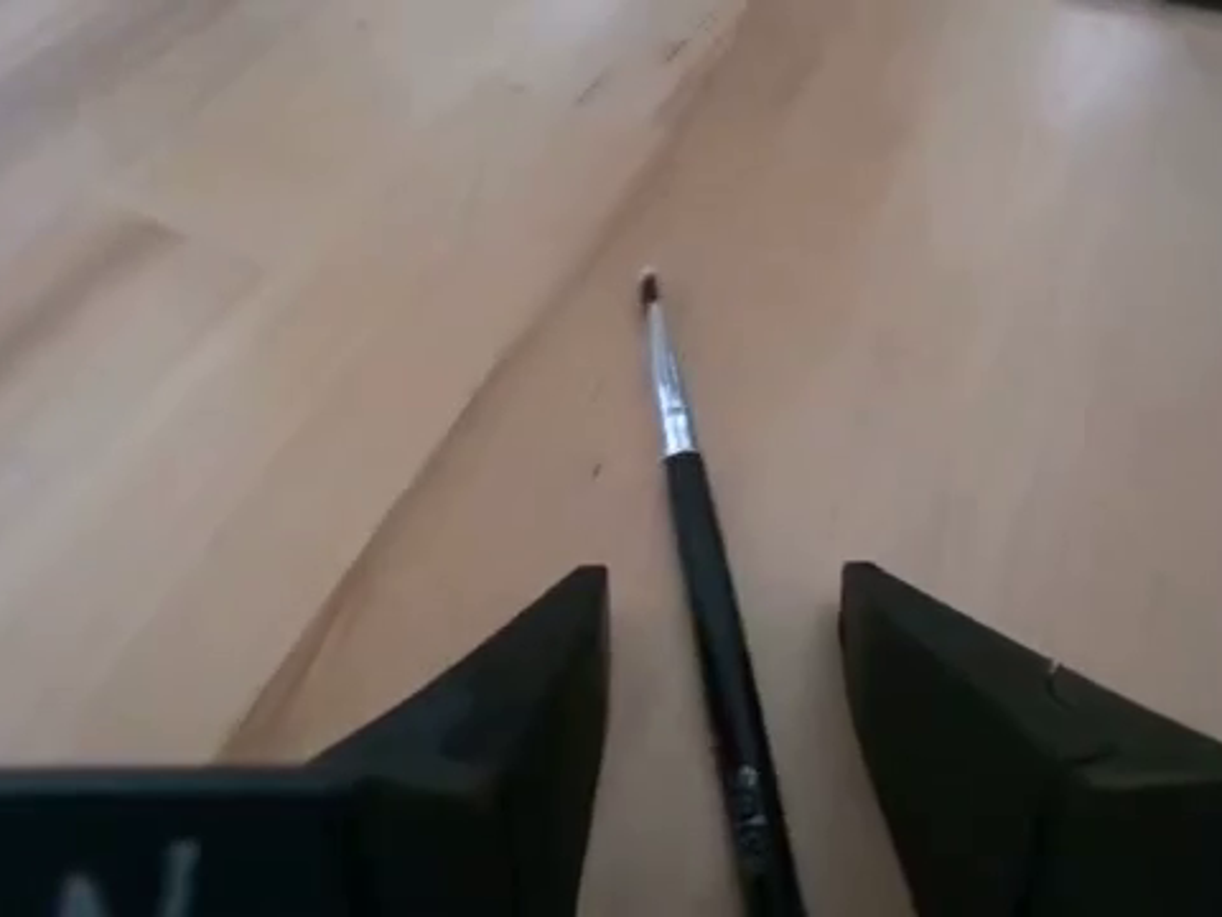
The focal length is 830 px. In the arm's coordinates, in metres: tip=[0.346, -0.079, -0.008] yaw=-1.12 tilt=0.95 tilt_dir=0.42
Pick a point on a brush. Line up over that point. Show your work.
Brush: at (698, 551)
Spot straight below the gripper: (729, 611)
Error right in the image ≈ -0.004 m
Error up in the image ≈ 0.008 m
Image right, in the arm's axes = (cos(yaw), sin(yaw)) = (cos(-1.12), sin(-1.12)) = (0.436, -0.900)
Image up, in the arm's axes = (-sin(yaw), cos(yaw)) = (0.900, 0.436)
Move = error right × image right + error up × image up = -0.004 × (0.436, -0.900) + 0.008 × (0.900, 0.436) = (0.005, 0.007) m
New position = tip + move = (0.346, -0.079) + (0.005, 0.007) = (0.351, -0.072) m
Distance to move = √(0.005² + 0.007²) = 0.009 m
Already lined up (within 0.02 m)? 0.009 < 0.02, so yes
